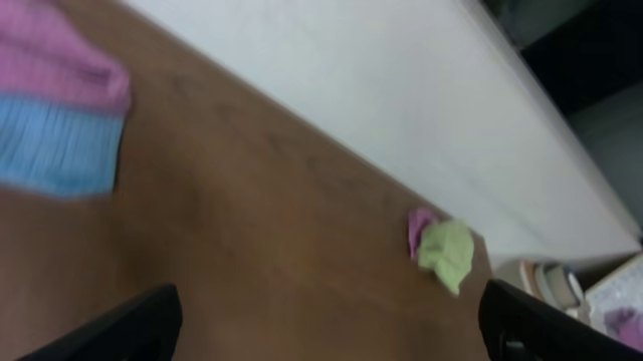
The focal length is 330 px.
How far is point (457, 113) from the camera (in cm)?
74.7
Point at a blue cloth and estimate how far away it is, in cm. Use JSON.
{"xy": [58, 139], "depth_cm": 34.3}
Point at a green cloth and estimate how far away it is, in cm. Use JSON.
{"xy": [445, 252], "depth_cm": 75.2}
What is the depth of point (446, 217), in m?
1.024
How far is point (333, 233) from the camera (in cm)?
63.2
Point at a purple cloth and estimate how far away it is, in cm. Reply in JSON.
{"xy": [54, 68], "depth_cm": 36.4}
